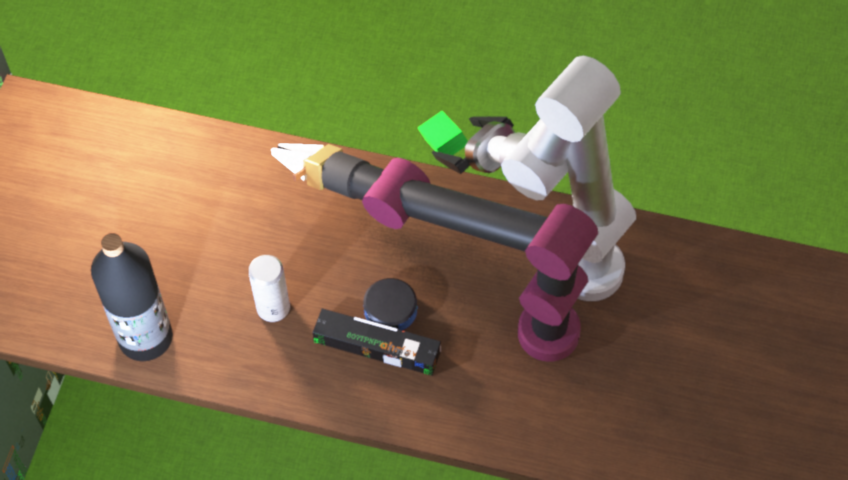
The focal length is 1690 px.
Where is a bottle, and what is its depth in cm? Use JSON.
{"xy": [131, 299], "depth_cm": 248.6}
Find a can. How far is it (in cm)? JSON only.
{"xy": [269, 288], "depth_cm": 259.5}
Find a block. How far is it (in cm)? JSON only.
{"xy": [443, 134], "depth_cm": 270.6}
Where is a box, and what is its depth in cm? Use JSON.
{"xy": [377, 341], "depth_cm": 263.9}
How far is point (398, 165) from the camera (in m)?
2.574
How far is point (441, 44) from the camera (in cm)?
399.2
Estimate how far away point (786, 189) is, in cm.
379.1
